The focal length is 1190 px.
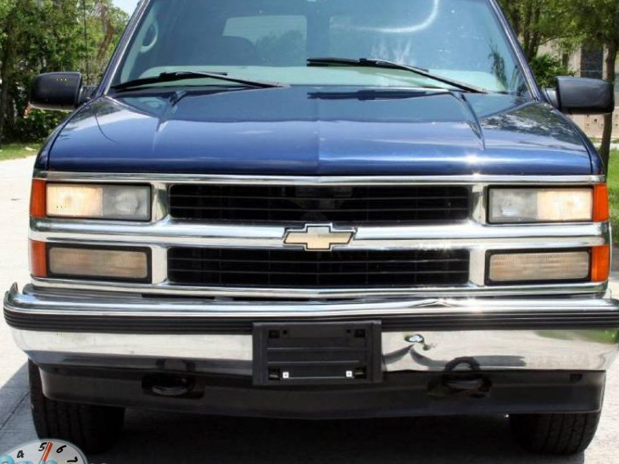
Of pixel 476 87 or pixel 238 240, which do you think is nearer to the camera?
pixel 238 240

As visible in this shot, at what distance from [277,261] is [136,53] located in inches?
68.1

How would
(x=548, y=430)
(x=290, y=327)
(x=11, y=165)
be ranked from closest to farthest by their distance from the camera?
(x=290, y=327) → (x=548, y=430) → (x=11, y=165)

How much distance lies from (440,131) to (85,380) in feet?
4.97

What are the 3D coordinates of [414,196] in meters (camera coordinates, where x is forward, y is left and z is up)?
(4.01, -0.35, 0.12)

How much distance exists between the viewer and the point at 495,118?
14.7 feet

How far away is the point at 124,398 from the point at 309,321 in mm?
733

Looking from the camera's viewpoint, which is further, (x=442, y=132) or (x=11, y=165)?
(x=11, y=165)

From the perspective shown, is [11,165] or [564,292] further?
[11,165]

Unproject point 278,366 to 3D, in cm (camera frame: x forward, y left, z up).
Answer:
(387, 10, -44)

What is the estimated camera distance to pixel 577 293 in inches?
162

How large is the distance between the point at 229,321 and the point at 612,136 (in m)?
43.4

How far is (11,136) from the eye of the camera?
32644mm

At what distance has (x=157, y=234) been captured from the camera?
13.1 ft

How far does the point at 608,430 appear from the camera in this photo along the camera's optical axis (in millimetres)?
5163

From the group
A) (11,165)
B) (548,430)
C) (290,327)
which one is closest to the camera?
(290,327)

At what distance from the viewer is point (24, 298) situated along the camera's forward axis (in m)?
4.09

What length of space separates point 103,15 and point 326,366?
1313 inches

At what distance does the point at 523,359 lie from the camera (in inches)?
157

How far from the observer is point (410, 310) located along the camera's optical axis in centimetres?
390

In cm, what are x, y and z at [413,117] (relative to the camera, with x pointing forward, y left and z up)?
(438, -38, 42)

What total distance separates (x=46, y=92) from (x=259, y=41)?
3.20ft

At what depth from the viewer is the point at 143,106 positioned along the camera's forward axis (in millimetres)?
4634
